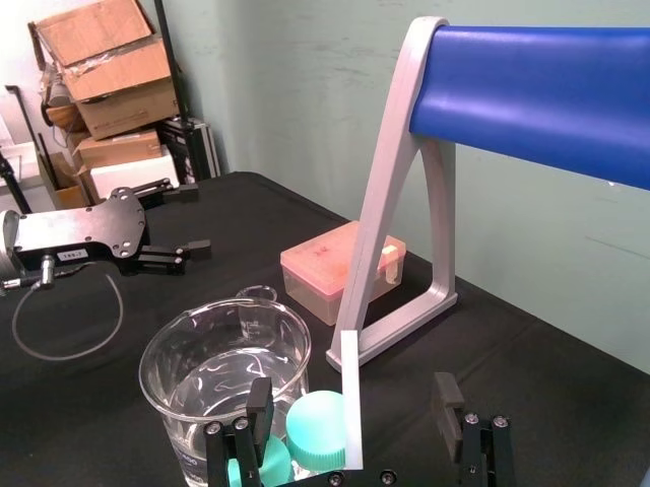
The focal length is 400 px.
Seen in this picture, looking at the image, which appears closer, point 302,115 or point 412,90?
point 412,90

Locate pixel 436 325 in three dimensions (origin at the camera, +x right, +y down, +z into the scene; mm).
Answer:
(110, 77, 409)

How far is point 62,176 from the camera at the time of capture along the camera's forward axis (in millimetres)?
2187

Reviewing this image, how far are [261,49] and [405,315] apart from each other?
40.14 inches

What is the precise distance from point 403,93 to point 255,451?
0.231m

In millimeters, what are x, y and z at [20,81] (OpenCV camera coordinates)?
(-1592, -871, 2049)

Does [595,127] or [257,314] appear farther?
[257,314]

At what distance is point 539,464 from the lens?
0.926 ft

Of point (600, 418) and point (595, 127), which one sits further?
point (600, 418)

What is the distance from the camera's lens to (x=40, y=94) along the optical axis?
6.924 feet

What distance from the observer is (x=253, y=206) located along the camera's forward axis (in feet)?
2.195

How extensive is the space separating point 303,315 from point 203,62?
138.7cm

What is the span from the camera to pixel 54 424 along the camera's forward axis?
0.325 m

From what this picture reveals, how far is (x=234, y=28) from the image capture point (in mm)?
1222

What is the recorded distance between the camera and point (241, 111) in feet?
4.555

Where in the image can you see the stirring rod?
(353, 395)

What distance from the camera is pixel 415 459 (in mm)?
290

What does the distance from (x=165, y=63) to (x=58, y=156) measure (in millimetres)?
1101
